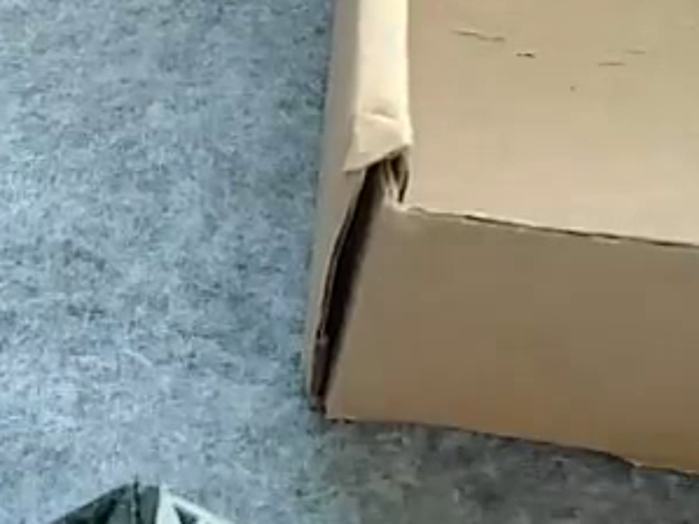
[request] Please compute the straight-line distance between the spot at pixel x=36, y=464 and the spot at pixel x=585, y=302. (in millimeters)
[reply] 84 millimetres
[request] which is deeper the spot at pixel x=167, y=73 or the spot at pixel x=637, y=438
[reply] the spot at pixel x=167, y=73
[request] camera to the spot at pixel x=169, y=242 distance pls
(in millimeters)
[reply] 179 millimetres
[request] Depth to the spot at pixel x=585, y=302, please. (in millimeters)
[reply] 128 millimetres
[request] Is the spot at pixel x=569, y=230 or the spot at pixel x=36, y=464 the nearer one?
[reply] the spot at pixel x=569, y=230
